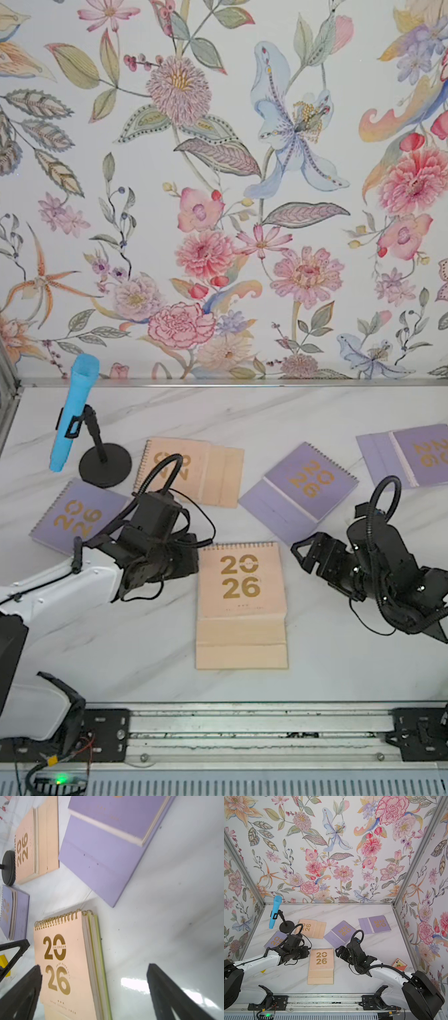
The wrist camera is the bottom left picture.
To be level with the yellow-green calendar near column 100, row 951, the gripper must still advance 2.5 in.
